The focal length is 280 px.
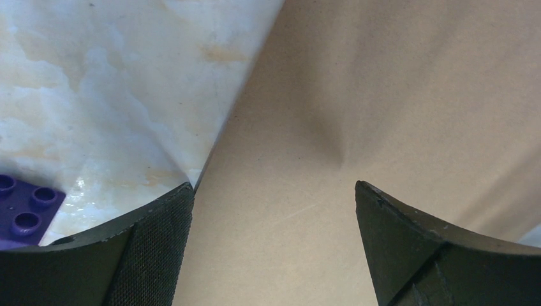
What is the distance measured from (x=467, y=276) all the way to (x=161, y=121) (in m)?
0.12

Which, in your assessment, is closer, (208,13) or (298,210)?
(208,13)

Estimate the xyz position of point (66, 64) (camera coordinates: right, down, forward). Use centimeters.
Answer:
(-8.0, -3.4, 10.5)

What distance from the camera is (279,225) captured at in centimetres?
18.3

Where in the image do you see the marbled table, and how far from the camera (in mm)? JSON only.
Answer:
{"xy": [96, 96], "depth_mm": 114}

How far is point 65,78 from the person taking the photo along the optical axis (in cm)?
10.8

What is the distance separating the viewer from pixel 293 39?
0.12m

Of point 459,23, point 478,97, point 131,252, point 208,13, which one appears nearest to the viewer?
point 131,252

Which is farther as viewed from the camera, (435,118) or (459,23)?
(435,118)

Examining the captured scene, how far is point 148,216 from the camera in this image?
3.73 inches

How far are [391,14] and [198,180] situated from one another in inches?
4.80

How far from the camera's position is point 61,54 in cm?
10.3

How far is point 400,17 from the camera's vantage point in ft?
0.39

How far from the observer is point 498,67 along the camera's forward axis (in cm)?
14.3

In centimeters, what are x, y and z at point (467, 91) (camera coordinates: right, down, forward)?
(10.4, -3.4, 14.8)

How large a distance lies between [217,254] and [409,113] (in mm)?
151

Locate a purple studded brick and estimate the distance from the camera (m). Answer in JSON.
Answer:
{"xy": [25, 210], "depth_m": 0.121}

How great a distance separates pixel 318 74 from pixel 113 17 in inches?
3.32

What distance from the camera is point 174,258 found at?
0.383 ft
